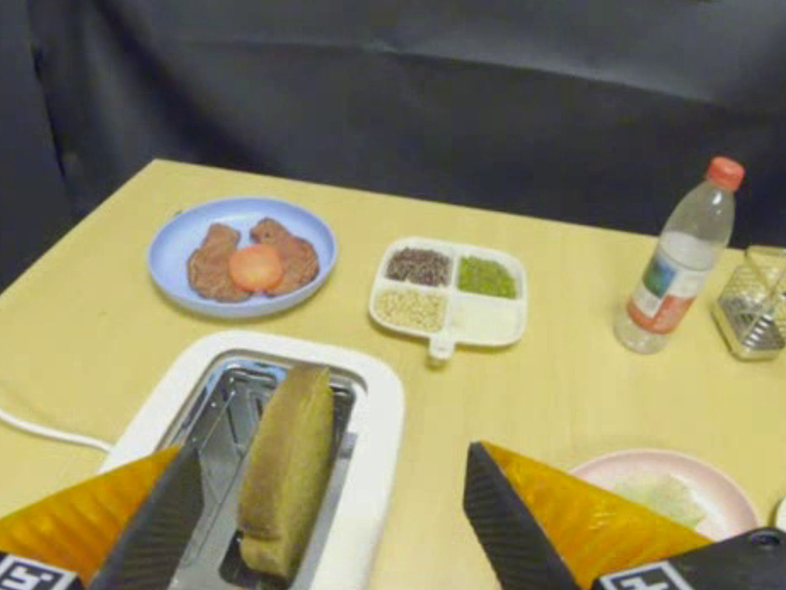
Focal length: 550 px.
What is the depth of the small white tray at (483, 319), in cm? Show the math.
Actual size ≈ 16.2 cm
Edge pixels: (371, 289), (525, 315)
Size in pixels = sqrt((525 - 371)^2 + (315 - 289)^2) = 156 px
Depth = focal length * actual size / size in pixels = 550 * 16.2 / 156 = 57.1 cm
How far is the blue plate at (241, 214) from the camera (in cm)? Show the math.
Actual size ≈ 20.3 cm
Edge pixels: (149, 258), (335, 258)
Size in pixels = 335 - 149 = 186 px
Depth = focal length * actual size / size in pixels = 550 * 20.3 / 186 = 60.0 cm
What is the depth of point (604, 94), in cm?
73.9
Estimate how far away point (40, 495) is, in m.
0.30
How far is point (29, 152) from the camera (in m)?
0.80
